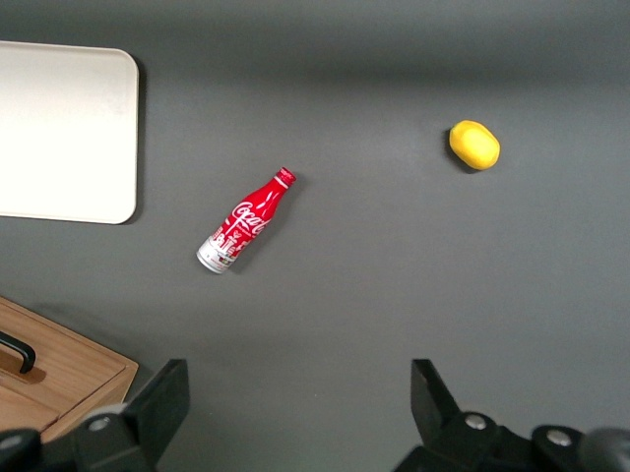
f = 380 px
Can you tell how far the red bottle near (x=252, y=213) is from the camera?

56.4 centimeters

by how far is the red bottle near (x=252, y=213) above or below the gripper axis in the wrist cam image

up: 3.4 centimeters

Horizontal alignment with the red bottle near (x=252, y=213) requires moving which way, left or right?

left

